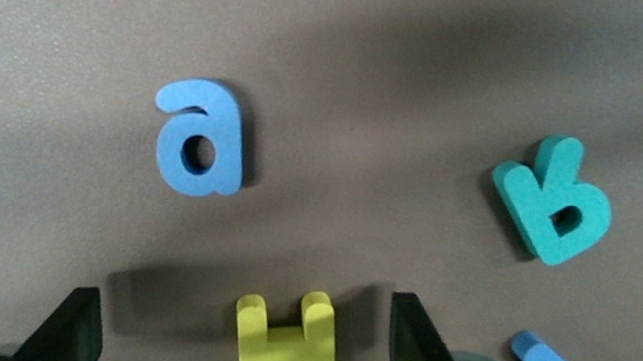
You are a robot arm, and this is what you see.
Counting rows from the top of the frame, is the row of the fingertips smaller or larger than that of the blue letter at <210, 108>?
larger
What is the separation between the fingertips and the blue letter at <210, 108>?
7.4 cm
